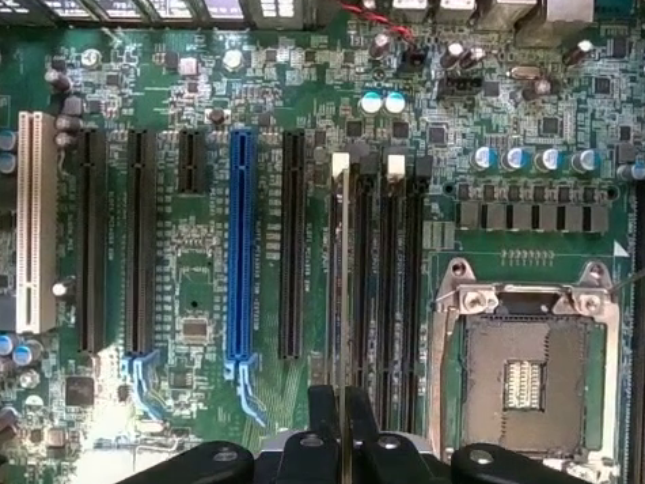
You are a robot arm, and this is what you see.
Q: Does the surface at [78, 469] fall at a range of less than 10 centimeters from the camera? Answer yes or no.
A: No.
Q: camera to the surface at [216, 238] distance pls
Give it in centimeters. Digits only.
A: 21.8
Q: Quick one: depth of the surface at [300, 203], in centimeters? Digits only.
A: 20.8
Q: Tell me the distance between the surface at [401, 257] and the surface at [52, 109]. Give it in centimeters. Digits only.
A: 15.5
Q: Looking at this photo, what's the depth of the surface at [208, 309], in centimeters? Digits only.
A: 21.8
